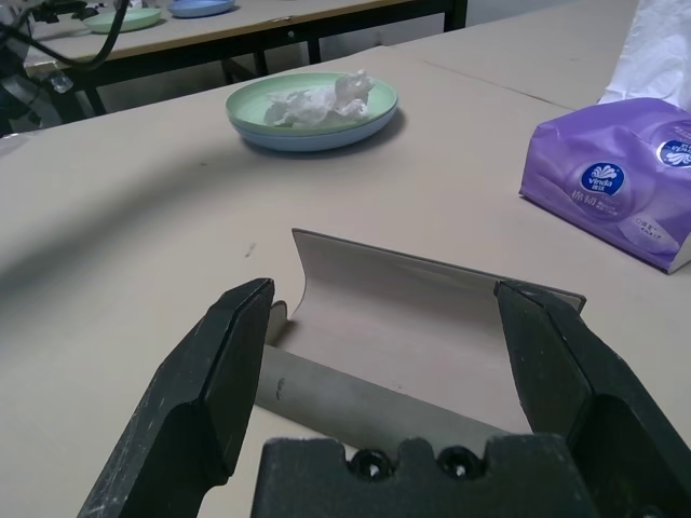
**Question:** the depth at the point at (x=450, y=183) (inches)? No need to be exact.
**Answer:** 15 inches.

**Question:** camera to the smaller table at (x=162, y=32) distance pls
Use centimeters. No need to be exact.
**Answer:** 101 centimeters.

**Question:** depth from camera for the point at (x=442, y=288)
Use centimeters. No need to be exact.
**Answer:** 23 centimeters.

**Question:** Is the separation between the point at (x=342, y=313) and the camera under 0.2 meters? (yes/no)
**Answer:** No.

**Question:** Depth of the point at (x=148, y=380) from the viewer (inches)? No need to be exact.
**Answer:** 9 inches.

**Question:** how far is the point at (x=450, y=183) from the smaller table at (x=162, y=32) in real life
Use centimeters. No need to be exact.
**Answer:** 96 centimeters.

